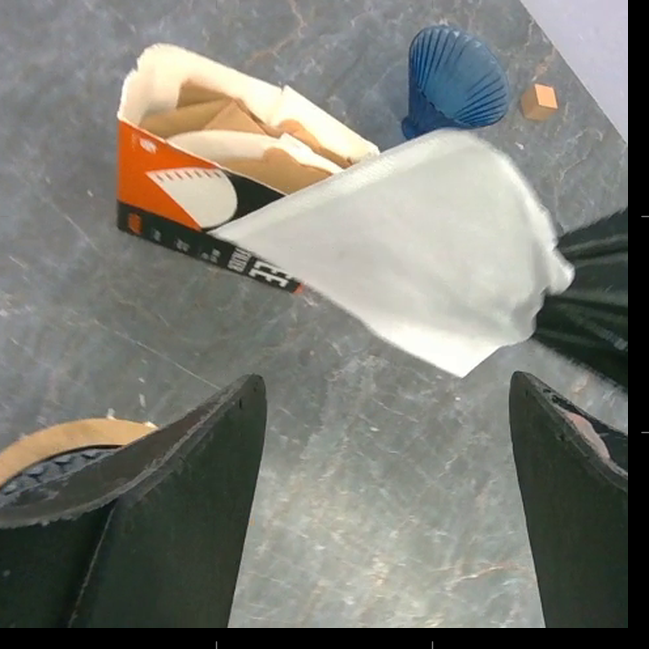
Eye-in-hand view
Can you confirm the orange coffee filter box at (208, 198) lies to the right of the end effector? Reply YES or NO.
NO
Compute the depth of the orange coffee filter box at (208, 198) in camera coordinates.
32.7 centimeters
